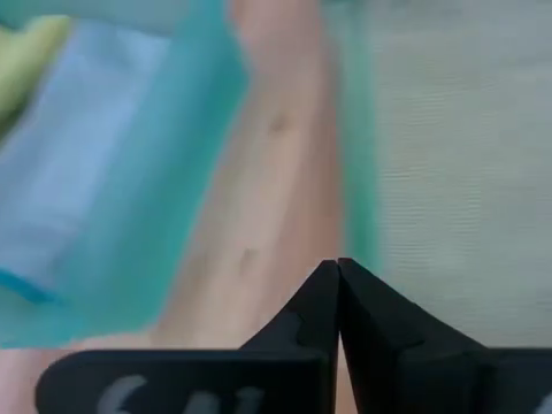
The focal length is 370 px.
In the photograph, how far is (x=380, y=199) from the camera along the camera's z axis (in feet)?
0.549

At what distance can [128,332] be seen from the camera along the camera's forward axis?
0.634ft

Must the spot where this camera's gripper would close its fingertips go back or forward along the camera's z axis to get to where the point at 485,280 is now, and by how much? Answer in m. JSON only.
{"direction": "forward", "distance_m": 0.032}

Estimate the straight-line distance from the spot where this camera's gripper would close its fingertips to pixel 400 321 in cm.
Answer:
4.4

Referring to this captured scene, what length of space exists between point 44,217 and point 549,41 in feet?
0.875

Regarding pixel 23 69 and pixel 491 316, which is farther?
pixel 23 69

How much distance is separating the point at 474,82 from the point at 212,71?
0.445ft

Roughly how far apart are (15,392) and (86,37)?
0.684ft

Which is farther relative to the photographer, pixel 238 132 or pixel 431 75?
pixel 238 132

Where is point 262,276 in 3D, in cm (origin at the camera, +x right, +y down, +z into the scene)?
(-0.6, 3.3, 17.6)

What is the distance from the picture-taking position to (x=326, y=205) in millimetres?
176

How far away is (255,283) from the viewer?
177 millimetres

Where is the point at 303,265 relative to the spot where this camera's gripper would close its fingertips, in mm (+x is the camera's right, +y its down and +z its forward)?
(-5, 7, 62)

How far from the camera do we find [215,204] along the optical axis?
0.200 m

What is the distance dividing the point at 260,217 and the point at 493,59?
135 mm

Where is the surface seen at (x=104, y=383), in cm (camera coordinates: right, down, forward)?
(-1.6, 1.7, 3.7)

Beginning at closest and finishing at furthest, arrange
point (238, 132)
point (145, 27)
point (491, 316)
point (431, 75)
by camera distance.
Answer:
point (491, 316), point (431, 75), point (238, 132), point (145, 27)

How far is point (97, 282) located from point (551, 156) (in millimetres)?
213

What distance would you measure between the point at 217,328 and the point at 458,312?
0.347 feet

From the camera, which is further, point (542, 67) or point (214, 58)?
point (214, 58)

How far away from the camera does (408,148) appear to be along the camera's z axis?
0.557 feet

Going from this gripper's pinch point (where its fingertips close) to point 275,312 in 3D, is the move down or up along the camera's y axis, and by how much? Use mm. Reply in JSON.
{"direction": "down", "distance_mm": 27}

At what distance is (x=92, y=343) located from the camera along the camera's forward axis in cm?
19.8

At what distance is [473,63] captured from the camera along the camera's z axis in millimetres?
172

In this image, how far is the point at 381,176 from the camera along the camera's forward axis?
0.560ft

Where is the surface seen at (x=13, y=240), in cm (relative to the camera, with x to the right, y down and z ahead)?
(-14.0, 1.8, 20.6)

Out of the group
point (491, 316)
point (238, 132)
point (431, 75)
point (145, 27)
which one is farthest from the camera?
point (145, 27)
